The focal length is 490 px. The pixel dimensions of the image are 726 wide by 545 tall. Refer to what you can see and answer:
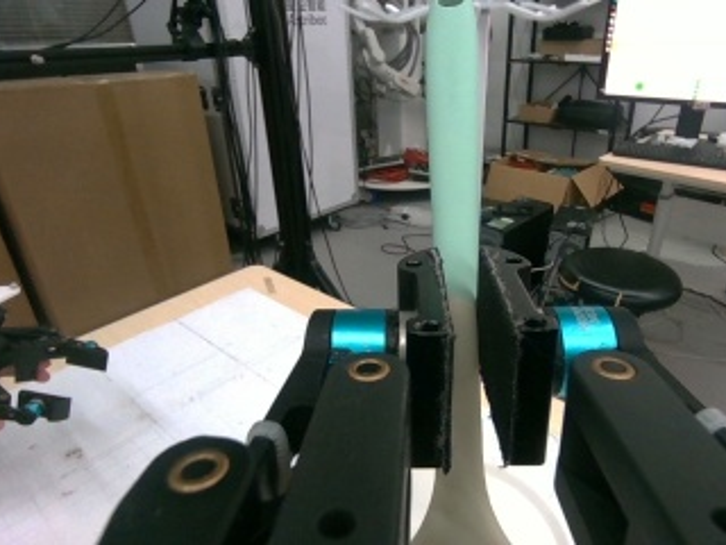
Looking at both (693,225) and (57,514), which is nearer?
(57,514)

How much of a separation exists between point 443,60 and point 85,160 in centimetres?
214.1

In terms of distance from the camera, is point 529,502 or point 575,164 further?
point 575,164

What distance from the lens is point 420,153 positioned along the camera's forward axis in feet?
11.027

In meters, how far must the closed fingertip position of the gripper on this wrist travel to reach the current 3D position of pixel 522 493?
0.410

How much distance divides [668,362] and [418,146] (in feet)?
7.413

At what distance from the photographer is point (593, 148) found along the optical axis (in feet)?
10.161

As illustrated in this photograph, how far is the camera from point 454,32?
0.294ft

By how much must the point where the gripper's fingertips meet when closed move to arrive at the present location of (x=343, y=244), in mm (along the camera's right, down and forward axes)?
(-120, -167, 2667)

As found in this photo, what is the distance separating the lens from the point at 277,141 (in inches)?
60.39

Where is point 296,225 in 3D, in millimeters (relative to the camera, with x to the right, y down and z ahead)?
(-222, -157, 1696)

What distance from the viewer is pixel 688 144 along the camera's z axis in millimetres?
1585

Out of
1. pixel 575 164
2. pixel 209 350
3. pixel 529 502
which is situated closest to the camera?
pixel 529 502

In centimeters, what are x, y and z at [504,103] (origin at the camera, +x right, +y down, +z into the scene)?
(101.4, -120.6, 343.3)

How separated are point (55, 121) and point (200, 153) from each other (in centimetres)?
53.9

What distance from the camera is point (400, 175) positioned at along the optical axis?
10.980 ft

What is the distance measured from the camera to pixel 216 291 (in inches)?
34.64

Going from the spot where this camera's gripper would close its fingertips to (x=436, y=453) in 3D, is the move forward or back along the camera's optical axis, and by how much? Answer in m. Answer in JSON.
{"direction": "back", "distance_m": 0.030}

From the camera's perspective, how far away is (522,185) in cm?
273.6

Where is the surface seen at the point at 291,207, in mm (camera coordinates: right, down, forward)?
(-231, -213, 1651)

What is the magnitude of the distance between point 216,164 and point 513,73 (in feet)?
7.172

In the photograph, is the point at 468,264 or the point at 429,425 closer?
the point at 429,425

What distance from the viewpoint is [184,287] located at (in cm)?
234.0

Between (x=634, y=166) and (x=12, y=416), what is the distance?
5.344ft

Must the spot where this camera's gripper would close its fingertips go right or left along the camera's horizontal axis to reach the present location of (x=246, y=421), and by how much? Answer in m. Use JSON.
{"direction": "left", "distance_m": 0.152}

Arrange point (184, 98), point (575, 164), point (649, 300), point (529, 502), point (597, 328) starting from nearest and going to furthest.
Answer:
point (597, 328) < point (529, 502) < point (649, 300) < point (184, 98) < point (575, 164)

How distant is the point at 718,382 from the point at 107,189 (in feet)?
7.572
